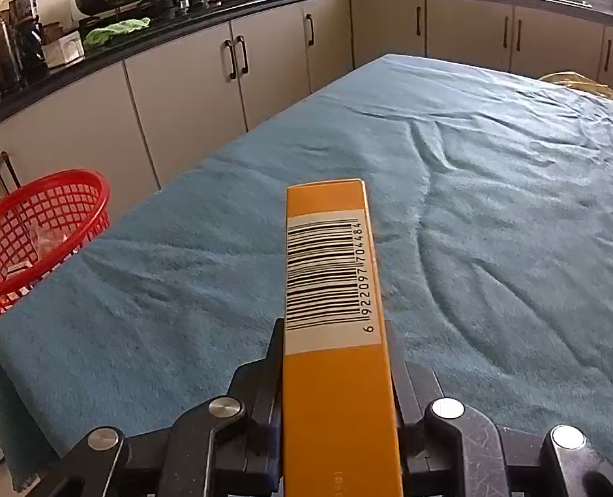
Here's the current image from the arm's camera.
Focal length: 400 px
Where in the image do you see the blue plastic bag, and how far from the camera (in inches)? This image doesn't seem to have a blue plastic bag in it.
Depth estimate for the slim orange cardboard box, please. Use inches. approximately 3 inches
